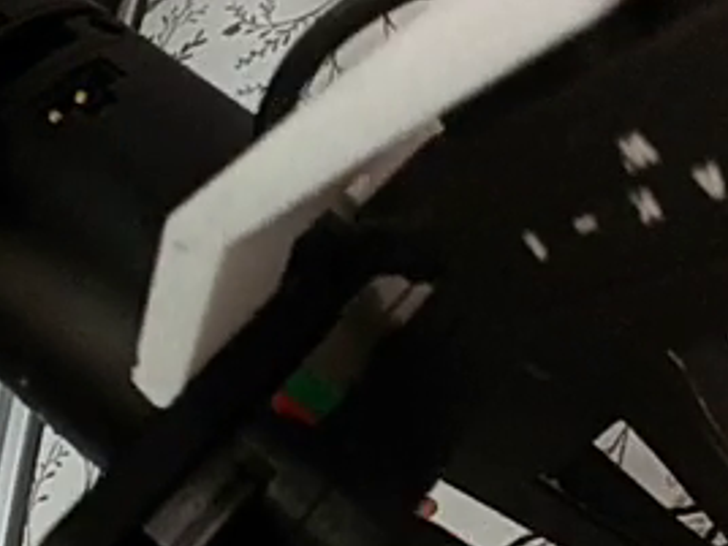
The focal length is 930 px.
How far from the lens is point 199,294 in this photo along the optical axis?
88 millimetres

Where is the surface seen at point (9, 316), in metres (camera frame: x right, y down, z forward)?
(-0.046, 0.005, 0.115)

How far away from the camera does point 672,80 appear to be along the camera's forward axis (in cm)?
4.8

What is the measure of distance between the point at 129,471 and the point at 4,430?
0.251 metres

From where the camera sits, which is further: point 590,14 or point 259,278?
point 259,278

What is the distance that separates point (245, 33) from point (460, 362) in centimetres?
28.8

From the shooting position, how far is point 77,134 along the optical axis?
0.376ft

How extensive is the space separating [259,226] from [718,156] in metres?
0.042

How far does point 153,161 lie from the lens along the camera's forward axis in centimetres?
11.4

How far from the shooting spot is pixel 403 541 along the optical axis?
3.57 inches

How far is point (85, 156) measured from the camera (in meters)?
0.113

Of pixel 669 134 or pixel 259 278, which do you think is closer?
pixel 669 134

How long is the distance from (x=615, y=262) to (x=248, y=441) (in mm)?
46

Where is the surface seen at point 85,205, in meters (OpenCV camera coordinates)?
(-0.034, -0.009, 0.111)

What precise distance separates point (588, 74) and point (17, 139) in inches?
3.36

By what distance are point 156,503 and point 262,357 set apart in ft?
0.061

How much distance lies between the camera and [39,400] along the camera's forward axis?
0.119 metres

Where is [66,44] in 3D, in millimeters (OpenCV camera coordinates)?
(-42, -33, 125)

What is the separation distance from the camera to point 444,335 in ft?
0.331

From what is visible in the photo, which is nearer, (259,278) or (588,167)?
(588,167)

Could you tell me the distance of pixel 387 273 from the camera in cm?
10.1
